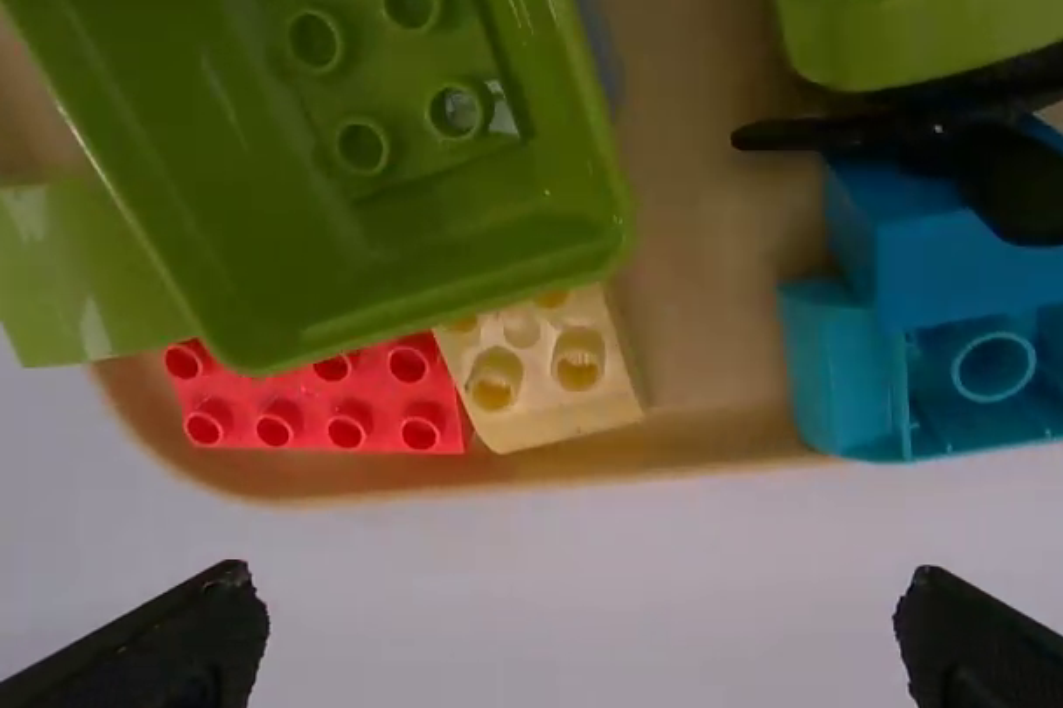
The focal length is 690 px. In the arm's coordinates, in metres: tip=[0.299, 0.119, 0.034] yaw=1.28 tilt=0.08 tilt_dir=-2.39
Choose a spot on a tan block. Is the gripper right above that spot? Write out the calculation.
Tan block: at (544, 367)
Spot straight below the gripper: (593, 436)
Offset right in the picture ≈ -0.009 m
Offset up in the picture ≈ 0.016 m
Picture right, in the arm's axes = (cos(yaw), sin(yaw)) = (cos(1.28), sin(1.28)) = (0.287, 0.958)
Picture up, in the arm's axes = (-sin(yaw), cos(yaw)) = (-0.958, 0.287)
Move = offset right * picture right + offset up * picture up = -0.009 * (0.287, 0.958) + 0.016 * (-0.958, 0.287) = (-0.018, -0.004) m
Target = tip + move = (0.299, 0.119) + (-0.018, -0.004) = (0.281, 0.115) m
Distance to move = sqrt((-0.018)^2 + (-0.004)^2) = 0.018 m
Lined up (within 0.02 m)? 0.018 < 0.02, so yes
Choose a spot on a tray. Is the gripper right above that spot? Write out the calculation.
Tray: at (698, 441)
Spot straight below the gripper: (593, 436)
Offset right in the picture ≈ 0.022 m
Offset up in the picture ≈ -0.007 m
Picture right, in the arm's axes = (cos(yaw), sin(yaw)) = (cos(1.28), sin(1.28)) = (0.287, 0.958)
Picture up, in the arm's axes = (-sin(yaw), cos(yaw)) = (-0.958, 0.287)
Move = offset right * picture right + offset up * picture up = 0.022 * (0.287, 0.958) + (-0.007) * (-0.958, 0.287) = (0.013, 0.019) m
Target = tip + move = (0.299, 0.119) + (0.013, 0.019) = (0.312, 0.138) m
Distance to move = sqrt(0.013^2 + 0.019^2) = 0.023 m
Lined up (within 0.02 m)? 0.023 >= 0.02, so no
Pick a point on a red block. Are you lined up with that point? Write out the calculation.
Red block: at (317, 408)
Spot straight below the gripper: (593, 436)
Offset right in the picture ≈ -0.060 m
Offset up in the picture ≈ 0.001 m
Picture right, in the arm's axes = (cos(yaw), sin(yaw)) = (cos(1.28), sin(1.28)) = (0.287, 0.958)
Picture up, in the arm's axes = (-sin(yaw), cos(yaw)) = (-0.958, 0.287)
Move = offset right * picture right + offset up * picture up = -0.060 * (0.287, 0.958) + 0.001 * (-0.958, 0.287) = (-0.018, -0.057) m
Target = tip + move = (0.299, 0.119) + (-0.018, -0.057) = (0.281, 0.062) m
Distance to move = sqrt((-0.018)^2 + (-0.057)^2) = 0.060 m
Lined up (within 0.02 m)? 0.060 >= 0.02, so no
